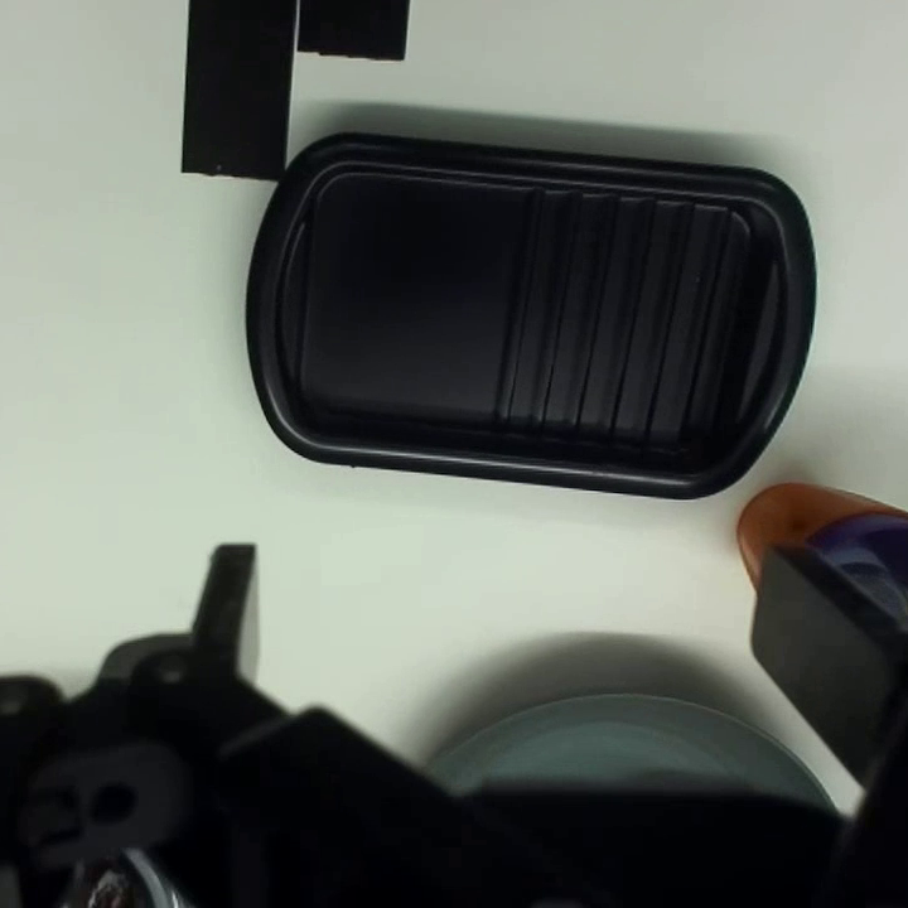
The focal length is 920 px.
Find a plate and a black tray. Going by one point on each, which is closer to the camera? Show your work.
Plate: pixel (634, 744), depth ≈ 50.7 cm
Black tray: pixel (397, 302), depth ≈ 45.2 cm
Depths: 45.2 < 50.7
Closer: black tray
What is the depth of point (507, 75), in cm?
42.3
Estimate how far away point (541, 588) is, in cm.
49.2
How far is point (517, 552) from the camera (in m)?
0.49
